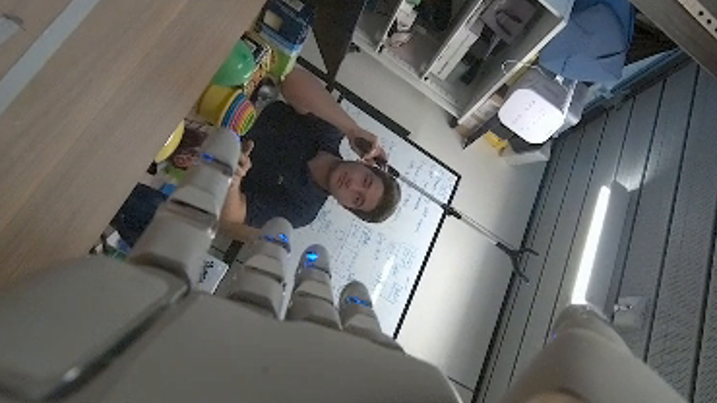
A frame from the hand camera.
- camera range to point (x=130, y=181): 0.490 m.
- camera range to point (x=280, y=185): 1.398 m.
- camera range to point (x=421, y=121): 2.395 m.
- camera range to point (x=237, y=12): 0.532 m.
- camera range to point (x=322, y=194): 1.481 m.
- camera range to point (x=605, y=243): 1.818 m.
